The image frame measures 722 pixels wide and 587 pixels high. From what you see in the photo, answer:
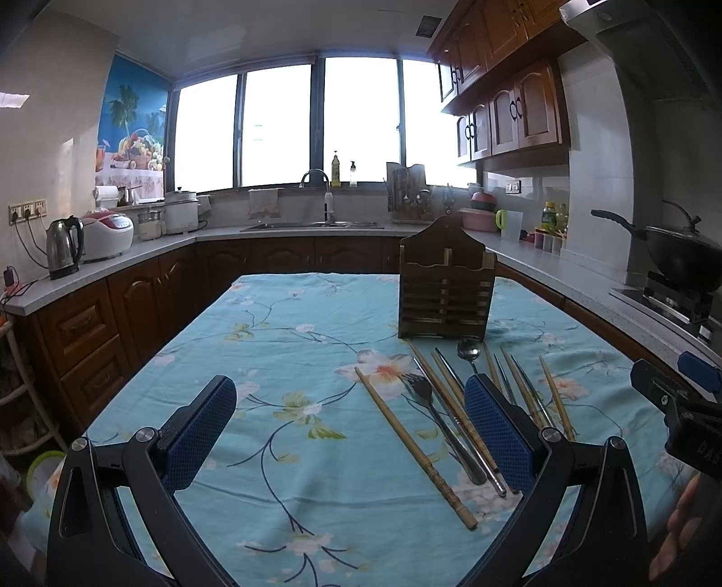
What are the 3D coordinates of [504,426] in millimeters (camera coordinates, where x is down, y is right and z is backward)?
(41, 50, -71)

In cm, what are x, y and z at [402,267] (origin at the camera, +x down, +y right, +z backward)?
(-4.1, 7.6, -38.1)

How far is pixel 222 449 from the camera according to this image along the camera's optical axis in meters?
0.201

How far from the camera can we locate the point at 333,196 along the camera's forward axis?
1.843 metres

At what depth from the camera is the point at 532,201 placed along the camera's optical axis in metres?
1.294

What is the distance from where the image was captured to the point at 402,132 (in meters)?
1.834

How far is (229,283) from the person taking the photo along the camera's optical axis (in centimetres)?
146.9

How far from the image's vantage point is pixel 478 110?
51.06 inches

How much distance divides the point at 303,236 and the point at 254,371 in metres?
1.145

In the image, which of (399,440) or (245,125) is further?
(245,125)

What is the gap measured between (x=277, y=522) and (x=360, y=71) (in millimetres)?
2487

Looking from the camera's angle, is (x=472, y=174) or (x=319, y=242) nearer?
(x=319, y=242)

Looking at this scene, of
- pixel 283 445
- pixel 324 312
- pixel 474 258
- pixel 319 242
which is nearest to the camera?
pixel 283 445

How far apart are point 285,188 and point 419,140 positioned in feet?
3.553

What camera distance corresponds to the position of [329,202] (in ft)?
5.623

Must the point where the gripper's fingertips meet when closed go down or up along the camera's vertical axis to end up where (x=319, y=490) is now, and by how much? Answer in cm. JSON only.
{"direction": "down", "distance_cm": 11.1}

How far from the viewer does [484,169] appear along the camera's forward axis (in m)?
1.741

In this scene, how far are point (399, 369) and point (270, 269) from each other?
4.042 feet

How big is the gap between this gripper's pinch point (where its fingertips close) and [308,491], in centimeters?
12.3

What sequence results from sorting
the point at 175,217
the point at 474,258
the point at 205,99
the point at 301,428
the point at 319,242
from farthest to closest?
the point at 205,99 → the point at 175,217 → the point at 319,242 → the point at 474,258 → the point at 301,428

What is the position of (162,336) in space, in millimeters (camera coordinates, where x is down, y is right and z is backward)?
(186, -875, -1099)

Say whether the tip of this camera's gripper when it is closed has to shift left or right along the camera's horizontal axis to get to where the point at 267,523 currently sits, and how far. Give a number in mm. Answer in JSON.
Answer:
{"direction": "left", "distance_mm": 55}

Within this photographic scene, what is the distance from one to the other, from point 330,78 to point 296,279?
6.397 feet

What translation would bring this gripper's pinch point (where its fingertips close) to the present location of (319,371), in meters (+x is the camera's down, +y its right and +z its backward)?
(0.057, -0.034, -0.200)

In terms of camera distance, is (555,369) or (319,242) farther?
(319,242)

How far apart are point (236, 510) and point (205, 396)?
0.459ft

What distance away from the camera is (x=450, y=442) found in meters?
0.215
